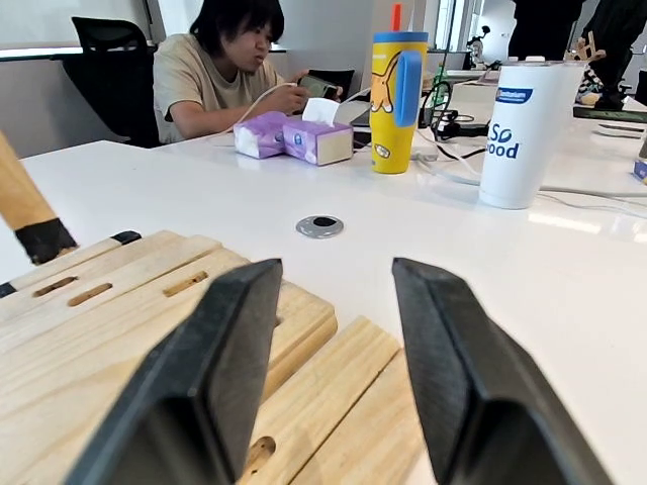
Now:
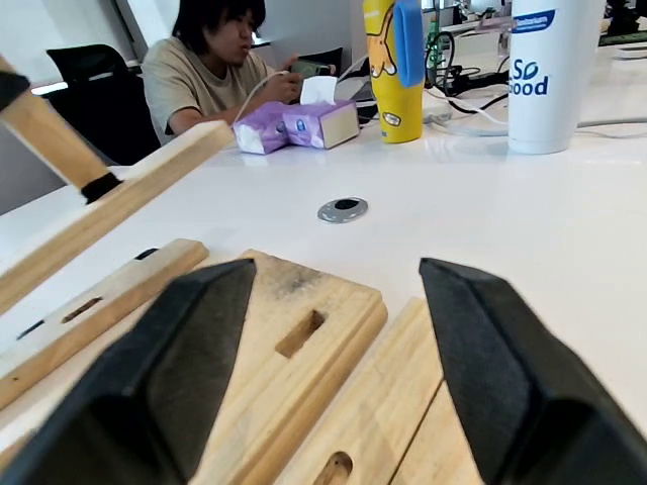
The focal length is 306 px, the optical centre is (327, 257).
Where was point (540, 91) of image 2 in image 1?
[510, 155]
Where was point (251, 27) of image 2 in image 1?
[268, 40]
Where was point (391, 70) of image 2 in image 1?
[388, 108]
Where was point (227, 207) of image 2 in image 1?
[213, 204]
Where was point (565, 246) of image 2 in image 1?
[502, 293]
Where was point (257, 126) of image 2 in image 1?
[256, 132]
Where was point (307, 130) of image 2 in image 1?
[303, 145]
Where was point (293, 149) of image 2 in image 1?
[287, 159]
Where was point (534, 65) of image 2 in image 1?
[508, 131]
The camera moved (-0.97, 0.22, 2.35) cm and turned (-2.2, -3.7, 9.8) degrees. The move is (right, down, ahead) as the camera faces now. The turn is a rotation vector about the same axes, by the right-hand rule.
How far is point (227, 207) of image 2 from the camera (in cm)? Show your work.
Match in image 1: (213, 204)
Lens distortion: small
Corrected for the turn = (213, 204) rotated by (2.2, 3.7, -9.8) degrees = (226, 211)
Shift in y = 211 - 207 = 4 px, too small to triangulate
Estimated depth: about 42.3 cm
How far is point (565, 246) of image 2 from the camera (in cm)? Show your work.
Match in image 1: (502, 293)
Lens distortion: small
Corrected for the turn = (502, 293) rotated by (2.2, 3.7, -9.8) degrees = (532, 249)
Shift in x = 532 - 565 = -33 px
Pixels from centre = 532 - 327 = 205 px
Depth = (focal length * move right - pixels from centre * move ahead) / shift = (306 * (-0.97) - 205 * 2.35) / (-33) = (-296.82 - 481.75) / (-33) = -778.57 / (-33) = 23.6 cm
